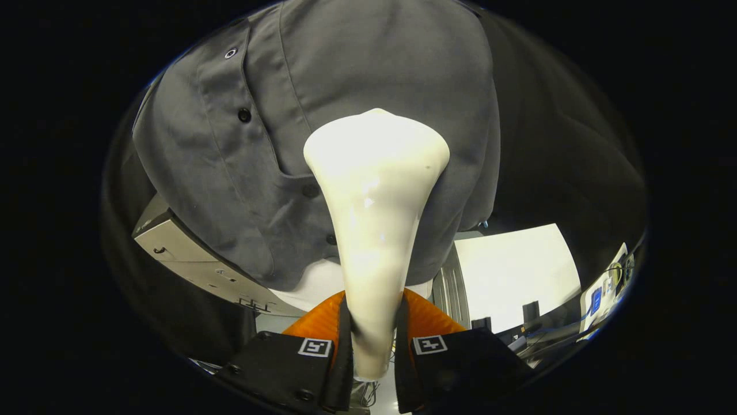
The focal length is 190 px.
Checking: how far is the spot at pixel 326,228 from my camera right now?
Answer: Around 20.5 centimetres
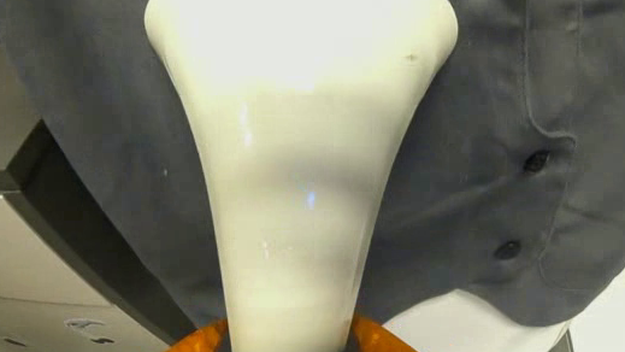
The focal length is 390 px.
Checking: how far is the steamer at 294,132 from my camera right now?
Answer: Around 10.5 centimetres
